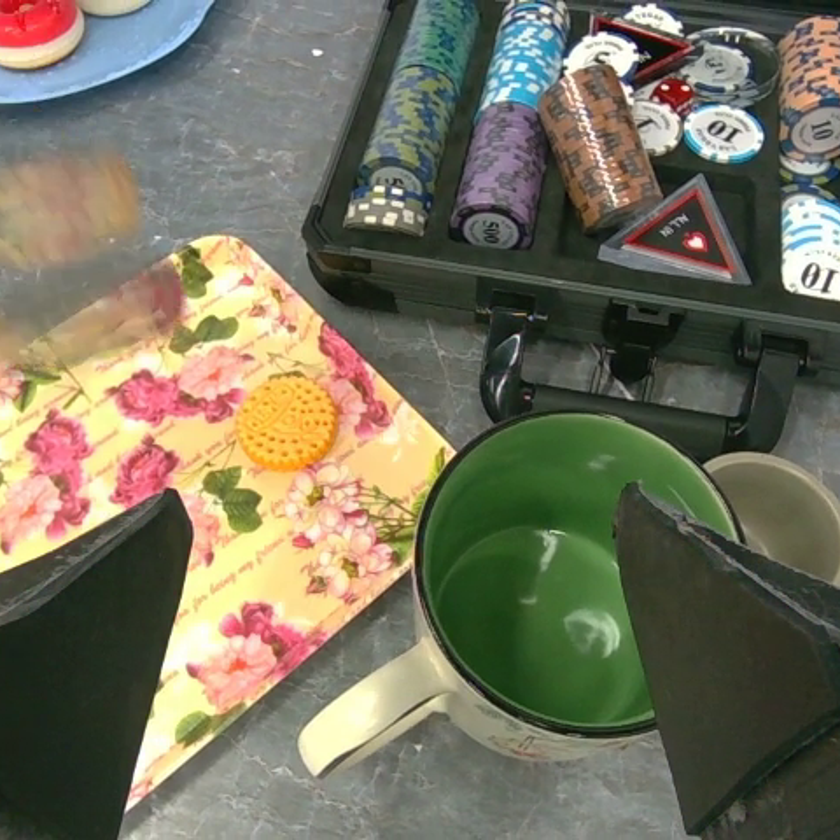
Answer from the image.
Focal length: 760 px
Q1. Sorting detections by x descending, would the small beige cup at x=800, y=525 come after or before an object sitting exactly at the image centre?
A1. before

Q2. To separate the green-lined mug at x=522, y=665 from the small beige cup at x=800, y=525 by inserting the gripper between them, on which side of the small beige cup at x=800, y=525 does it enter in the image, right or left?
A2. left

